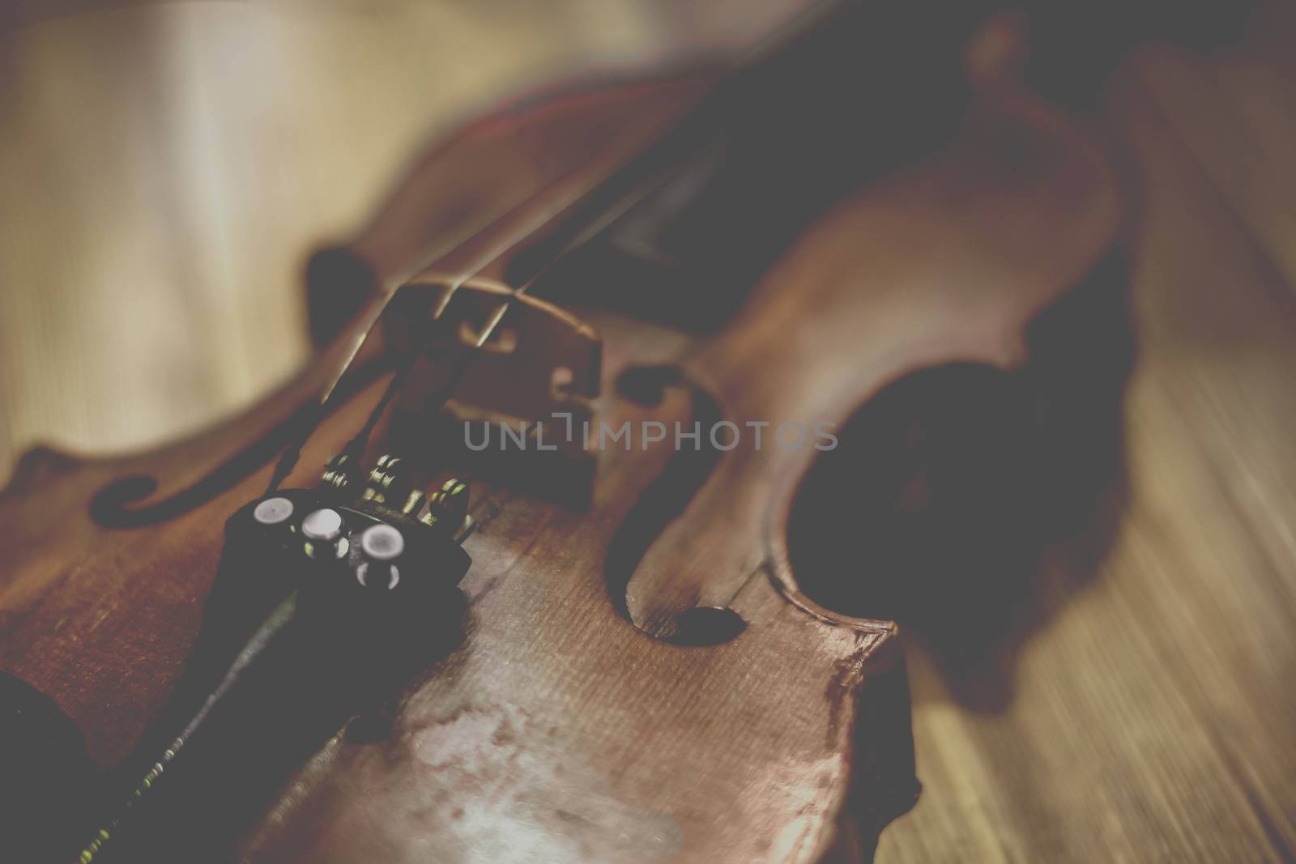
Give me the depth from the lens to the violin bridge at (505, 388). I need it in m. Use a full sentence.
From the lens, the violin bridge at (505, 388) is about 0.224 metres away.
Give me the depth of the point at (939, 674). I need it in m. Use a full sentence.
From the lens, the point at (939, 674) is about 0.259 metres away.
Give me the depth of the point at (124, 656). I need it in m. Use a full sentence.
From the lens, the point at (124, 656) is about 0.192 metres away.
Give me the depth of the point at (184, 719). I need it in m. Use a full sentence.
From the lens, the point at (184, 719) is about 0.178 metres away.
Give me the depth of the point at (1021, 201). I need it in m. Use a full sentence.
From the lens, the point at (1021, 201) is about 0.287 metres away.
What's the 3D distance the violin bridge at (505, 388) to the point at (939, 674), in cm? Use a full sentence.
The point at (939, 674) lies at a distance from the violin bridge at (505, 388) of about 9.8 centimetres.
